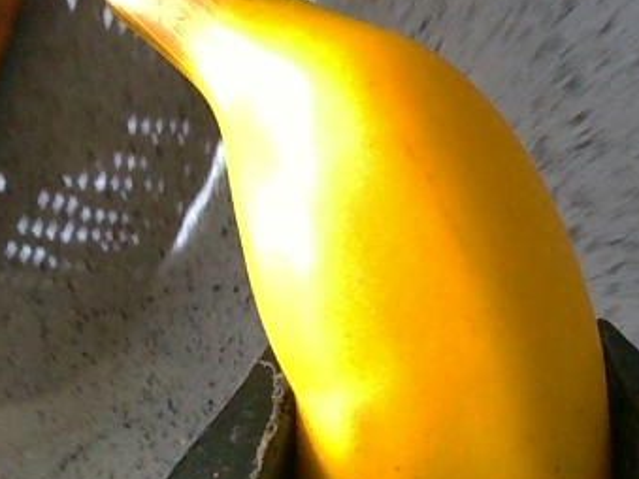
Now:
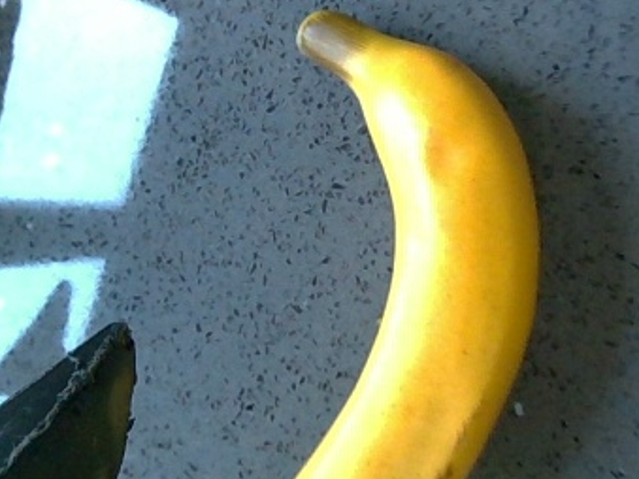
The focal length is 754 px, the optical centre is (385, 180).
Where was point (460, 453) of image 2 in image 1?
out of view
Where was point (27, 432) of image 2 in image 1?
on the gripper
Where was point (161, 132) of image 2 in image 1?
hidden
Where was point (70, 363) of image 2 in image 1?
on the gripper
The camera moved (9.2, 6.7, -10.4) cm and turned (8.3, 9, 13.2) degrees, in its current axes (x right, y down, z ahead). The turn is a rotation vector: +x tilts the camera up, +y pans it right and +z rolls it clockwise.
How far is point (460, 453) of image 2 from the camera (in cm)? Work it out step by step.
In image 1: out of view, so can't triangulate
Estimated depth ≈ 19.1 cm
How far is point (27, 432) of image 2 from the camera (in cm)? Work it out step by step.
In image 1: it moves with the camera, so can't triangulate
Estimated depth ≈ 7.5 cm
